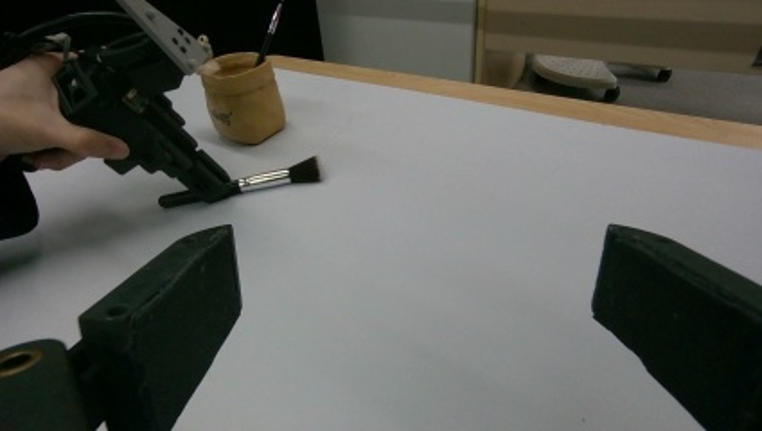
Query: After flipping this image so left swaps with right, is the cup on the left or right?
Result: right
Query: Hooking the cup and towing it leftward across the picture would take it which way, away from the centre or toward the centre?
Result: away from the centre
